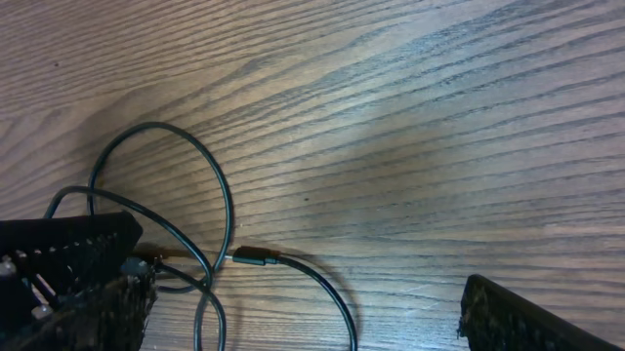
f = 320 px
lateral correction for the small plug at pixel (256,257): left
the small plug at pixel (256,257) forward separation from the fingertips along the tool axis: 10 centimeters
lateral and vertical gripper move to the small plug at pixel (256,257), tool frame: left: 4 centimeters; down: 7 centimeters
